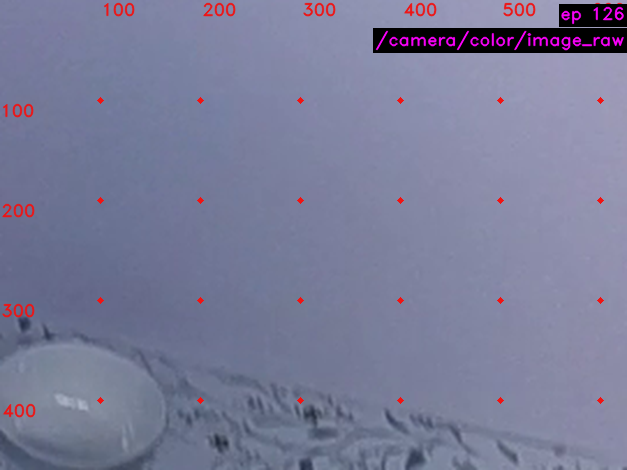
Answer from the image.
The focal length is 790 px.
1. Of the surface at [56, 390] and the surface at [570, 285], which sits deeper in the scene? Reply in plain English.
The surface at [570, 285] is the farther one.
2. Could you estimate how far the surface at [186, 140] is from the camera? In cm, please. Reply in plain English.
It's about 57.1 cm away.
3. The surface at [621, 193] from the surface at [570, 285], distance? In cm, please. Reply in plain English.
Around 9.1 cm.
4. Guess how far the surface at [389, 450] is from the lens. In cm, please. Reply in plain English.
59.8 cm.
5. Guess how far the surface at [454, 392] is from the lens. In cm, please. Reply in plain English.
68.5 cm or so.
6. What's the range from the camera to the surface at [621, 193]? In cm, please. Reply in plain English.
Maybe 58.5 cm.
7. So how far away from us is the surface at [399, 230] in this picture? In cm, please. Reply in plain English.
It's roughly 60.6 cm from the lens.
